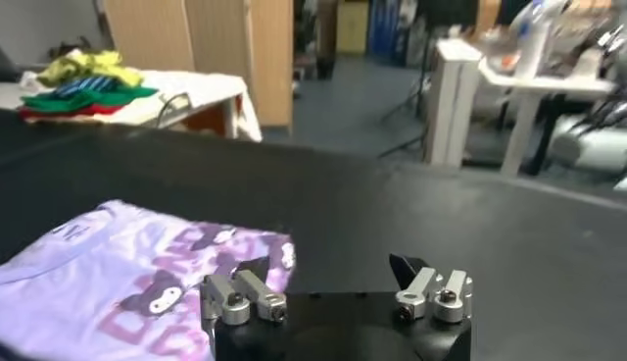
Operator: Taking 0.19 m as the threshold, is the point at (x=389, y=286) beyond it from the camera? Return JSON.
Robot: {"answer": true}
